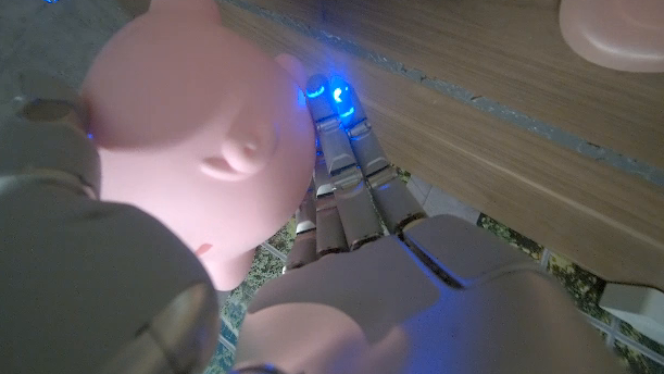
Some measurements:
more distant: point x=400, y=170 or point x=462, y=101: point x=400, y=170
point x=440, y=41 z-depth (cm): 24
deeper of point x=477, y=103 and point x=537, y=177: point x=537, y=177
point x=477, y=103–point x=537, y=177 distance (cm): 13
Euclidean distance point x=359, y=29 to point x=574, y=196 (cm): 32
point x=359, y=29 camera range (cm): 28
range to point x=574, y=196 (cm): 31
